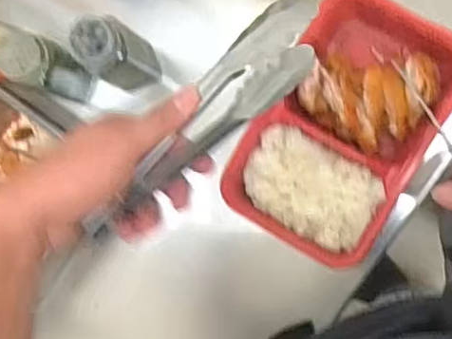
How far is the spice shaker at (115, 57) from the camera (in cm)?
55.5
